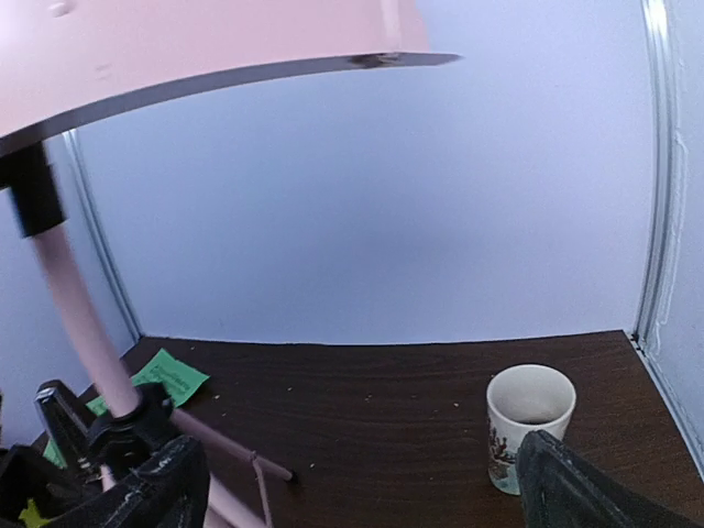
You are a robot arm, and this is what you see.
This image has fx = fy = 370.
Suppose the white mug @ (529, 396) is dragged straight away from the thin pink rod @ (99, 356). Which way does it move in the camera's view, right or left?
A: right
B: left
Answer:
A
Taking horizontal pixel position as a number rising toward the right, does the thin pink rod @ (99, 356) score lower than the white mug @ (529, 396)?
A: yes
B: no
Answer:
A
